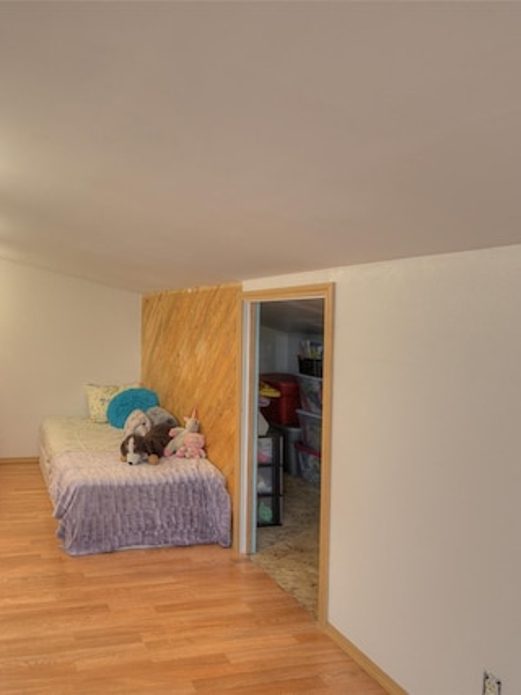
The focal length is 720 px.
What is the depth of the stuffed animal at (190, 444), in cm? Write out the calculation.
Opposite edges: (169, 444), (205, 444)
Physical size: about 28.1 cm
Size in pixels = 205 - 169 = 36 px
Distance = focal length * physical size / size in pixels = 720 * 28.1 / 36 = 562.0 cm
